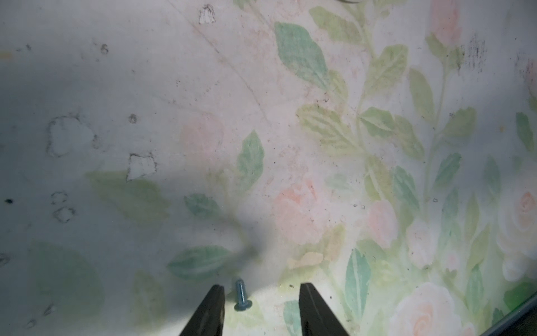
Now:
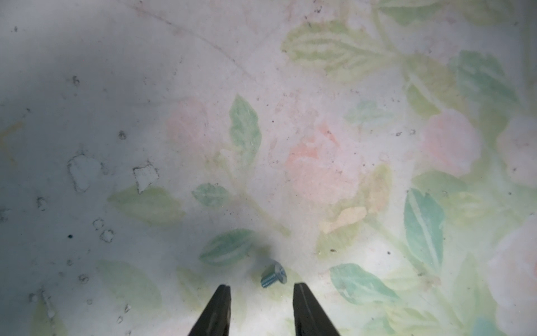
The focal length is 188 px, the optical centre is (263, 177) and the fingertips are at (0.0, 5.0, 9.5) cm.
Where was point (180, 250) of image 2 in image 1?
[148, 252]
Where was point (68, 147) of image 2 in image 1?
[61, 104]
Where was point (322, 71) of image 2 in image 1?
[318, 141]
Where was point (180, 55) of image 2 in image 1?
[217, 78]
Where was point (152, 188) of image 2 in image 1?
[143, 180]
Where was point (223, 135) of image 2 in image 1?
[231, 157]
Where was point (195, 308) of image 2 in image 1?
[141, 322]
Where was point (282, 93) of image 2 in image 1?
[288, 145]
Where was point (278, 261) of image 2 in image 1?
[244, 285]
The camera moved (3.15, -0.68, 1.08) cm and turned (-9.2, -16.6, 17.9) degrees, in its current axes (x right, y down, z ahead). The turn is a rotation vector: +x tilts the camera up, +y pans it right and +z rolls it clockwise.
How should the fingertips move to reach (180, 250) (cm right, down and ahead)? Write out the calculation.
Match in image 1: (148, 252)
Lens distortion: small
Corrected for the turn = (148, 252) rotated by (9.2, 16.6, -17.9) degrees = (235, 232)
Shift in x = 235 - 180 = 55 px
Pixels from centre = 235 - 263 = -28 px
Depth = (focal length * move right - pixels from centre * move ahead) / shift = (188 * 3.15 - (-28) * 1.08) / 55 = (592.2 - (-30.24)) / 55 = 622.44 / 55 = 11.3 cm
Right of the camera: about -5.0 cm
Down from the camera: about 4.1 cm
From the fingertips = (right, down, depth) - fingertips = (-5.0, 4.1, 11.3) - (0.0, 5.0, 9.5) = (-5.0, -0.9, 1.8) cm
Between the fingers? no
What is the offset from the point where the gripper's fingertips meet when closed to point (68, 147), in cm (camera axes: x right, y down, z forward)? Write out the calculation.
Match in image 1: (61, 104)
Lens distortion: small
Corrected for the turn = (61, 104) rotated by (9.2, 16.6, -17.9) degrees = (133, 137)
Shift in x = 133 - 68 = 65 px
Pixels from centre = 133 - 263 = -130 px
Depth = (focal length * move right - pixels from centre * move ahead) / shift = (188 * 3.15 - (-130) * 1.08) / 65 = (592.2 - (-140.4)) / 65 = 732.6 / 65 = 11.3 cm
Right of the camera = (x - centre x) * depth / focal length = (68 - 263) * 11.3 / 188 = -11.7 cm
Down from the camera = (y - centre y) * depth / focal length = (147 - 177) * 11.3 / 188 = -1.8 cm
From the fingertips = (right, down, depth) - fingertips = (-11.7, -1.8, 11.3) - (0.0, 5.0, 9.5) = (-11.7, -6.8, 1.8) cm
Between the fingers? no
